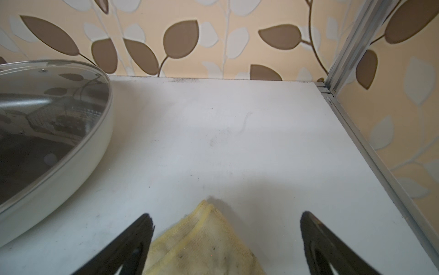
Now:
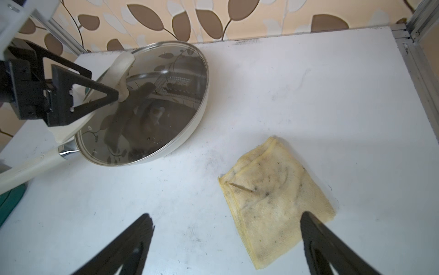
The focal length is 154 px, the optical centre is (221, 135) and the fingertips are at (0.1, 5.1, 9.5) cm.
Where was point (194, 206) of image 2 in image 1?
out of view
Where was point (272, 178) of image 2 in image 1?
out of view
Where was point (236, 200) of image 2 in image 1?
out of view
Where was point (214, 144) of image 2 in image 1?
[111, 218]
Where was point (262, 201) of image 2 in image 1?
out of view
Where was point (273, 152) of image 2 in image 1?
[206, 229]
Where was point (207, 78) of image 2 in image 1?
[107, 105]
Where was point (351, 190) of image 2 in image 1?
out of view
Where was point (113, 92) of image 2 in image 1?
out of view
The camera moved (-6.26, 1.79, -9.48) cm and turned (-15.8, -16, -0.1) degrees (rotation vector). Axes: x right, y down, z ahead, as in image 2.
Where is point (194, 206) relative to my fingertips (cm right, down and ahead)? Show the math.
Match in image 1: out of view, so can't triangulate
Estimated depth ~ 29.3 cm
Right of the camera ~ -5.3 cm
Down from the camera ~ 12.7 cm
Offset = (right, down, depth) - fingertips = (-5.3, 12.7, 29.3) - (0.1, 5.1, 9.5) = (-5.4, 7.6, 19.8) cm
Between the fingers? no
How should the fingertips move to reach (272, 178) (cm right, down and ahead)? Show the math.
Match in image 1: out of view, so can't triangulate
Estimated depth ~ 27.0 cm
Right of the camera ~ 8.9 cm
Down from the camera ~ 7.1 cm
Offset = (right, down, depth) - fingertips = (8.9, 7.1, 27.0) - (0.1, 5.1, 9.5) = (8.8, 2.0, 17.5) cm
Between the fingers? no
